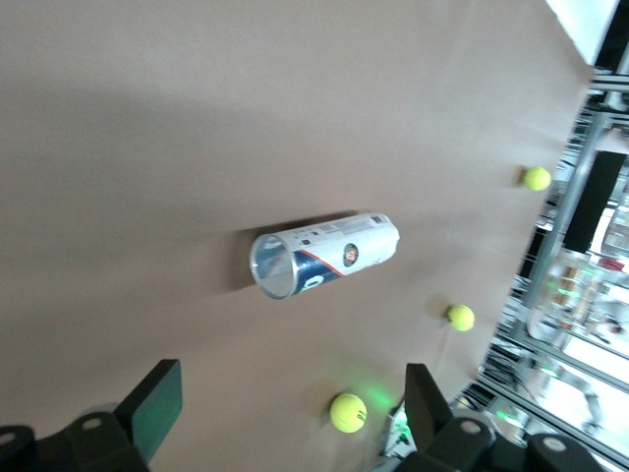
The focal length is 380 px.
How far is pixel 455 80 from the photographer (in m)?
0.638

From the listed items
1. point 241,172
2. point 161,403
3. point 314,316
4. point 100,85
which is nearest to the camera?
point 161,403

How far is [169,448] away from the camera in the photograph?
448mm

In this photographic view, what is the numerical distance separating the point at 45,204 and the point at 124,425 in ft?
0.759

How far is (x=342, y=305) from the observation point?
0.619 metres

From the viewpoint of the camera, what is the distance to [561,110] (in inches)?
45.18

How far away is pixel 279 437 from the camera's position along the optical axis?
616 mm

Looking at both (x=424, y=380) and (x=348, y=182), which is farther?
(x=348, y=182)

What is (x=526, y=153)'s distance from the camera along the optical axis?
104.5 centimetres

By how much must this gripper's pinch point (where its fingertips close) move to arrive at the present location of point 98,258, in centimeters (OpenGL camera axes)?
(-17.3, 4.7, -15.2)

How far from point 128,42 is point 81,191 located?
0.116 metres

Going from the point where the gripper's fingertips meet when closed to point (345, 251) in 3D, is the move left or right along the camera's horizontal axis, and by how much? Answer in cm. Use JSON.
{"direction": "right", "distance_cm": 4.4}

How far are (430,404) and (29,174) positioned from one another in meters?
0.293

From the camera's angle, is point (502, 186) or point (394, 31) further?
point (502, 186)

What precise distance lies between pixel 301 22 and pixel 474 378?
1.507 meters

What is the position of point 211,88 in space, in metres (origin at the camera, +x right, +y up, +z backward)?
(-0.094, 0.135, -0.336)

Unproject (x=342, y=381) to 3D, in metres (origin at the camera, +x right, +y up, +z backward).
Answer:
(0.046, -0.262, -0.707)

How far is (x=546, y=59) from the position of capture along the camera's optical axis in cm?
91.2

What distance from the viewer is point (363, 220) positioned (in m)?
0.505

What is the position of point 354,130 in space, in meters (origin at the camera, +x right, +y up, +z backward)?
(0.048, 0.143, -0.497)

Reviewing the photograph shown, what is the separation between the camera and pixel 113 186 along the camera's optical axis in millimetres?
306

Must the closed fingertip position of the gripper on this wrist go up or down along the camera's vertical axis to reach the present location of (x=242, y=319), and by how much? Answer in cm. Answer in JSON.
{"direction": "down", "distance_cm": 3.4}

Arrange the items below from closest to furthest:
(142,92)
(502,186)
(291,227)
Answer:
(142,92)
(291,227)
(502,186)

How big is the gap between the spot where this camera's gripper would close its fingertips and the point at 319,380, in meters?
0.516

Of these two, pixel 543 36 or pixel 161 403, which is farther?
pixel 543 36

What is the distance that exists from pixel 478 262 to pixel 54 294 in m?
0.998

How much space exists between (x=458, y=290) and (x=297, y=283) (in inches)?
28.84
